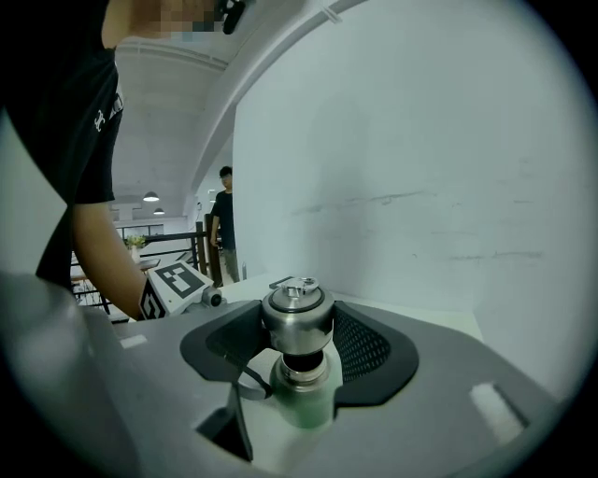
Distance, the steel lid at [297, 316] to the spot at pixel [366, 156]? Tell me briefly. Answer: I'd say 16.6 in.
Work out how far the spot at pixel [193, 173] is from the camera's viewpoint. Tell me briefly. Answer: The camera is 95.6 in from the spot at pixel [193, 173].
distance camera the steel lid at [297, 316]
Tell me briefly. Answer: Roughly 3.2 in.
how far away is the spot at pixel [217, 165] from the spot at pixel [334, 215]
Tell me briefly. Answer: About 154.4 in apart.
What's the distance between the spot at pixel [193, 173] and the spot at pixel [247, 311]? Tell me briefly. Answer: Best guess: 137.6 in.
